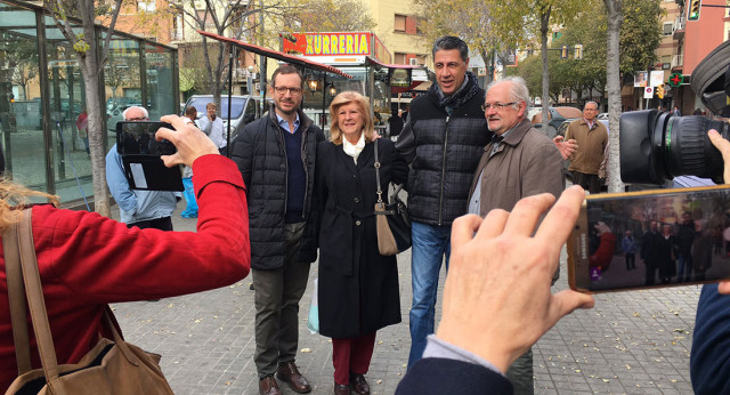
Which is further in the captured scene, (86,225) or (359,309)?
(359,309)

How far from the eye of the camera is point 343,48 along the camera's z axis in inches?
556

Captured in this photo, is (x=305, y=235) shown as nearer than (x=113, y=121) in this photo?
Yes

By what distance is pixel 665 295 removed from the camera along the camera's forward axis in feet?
20.6

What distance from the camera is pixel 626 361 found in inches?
176

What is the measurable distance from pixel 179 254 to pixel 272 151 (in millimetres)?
2637

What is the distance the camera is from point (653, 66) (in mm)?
42219

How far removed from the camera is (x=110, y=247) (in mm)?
1300

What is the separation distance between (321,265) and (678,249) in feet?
9.93

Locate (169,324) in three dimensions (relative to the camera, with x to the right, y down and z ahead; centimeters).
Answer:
(-179, 117, 528)

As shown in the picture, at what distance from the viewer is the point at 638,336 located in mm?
4992

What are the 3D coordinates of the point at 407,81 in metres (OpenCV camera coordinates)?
(1.35, -3.67, 18.22)

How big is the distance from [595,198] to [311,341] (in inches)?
163

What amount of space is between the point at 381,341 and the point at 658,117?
12.0 ft

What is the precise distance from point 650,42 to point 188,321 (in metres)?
43.8

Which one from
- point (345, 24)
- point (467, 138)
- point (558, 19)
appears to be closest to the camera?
point (467, 138)

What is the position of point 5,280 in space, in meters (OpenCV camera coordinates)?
(-0.77, 0.18, 1.23)

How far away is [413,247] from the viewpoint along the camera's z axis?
4.08 meters

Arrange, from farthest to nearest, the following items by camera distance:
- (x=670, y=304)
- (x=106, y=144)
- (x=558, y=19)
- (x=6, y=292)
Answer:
(x=558, y=19) > (x=106, y=144) > (x=670, y=304) > (x=6, y=292)

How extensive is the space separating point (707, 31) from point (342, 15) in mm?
22616

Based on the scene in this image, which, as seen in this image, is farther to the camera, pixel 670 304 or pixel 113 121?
pixel 113 121

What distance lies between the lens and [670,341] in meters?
4.88

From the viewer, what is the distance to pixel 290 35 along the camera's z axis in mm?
13766
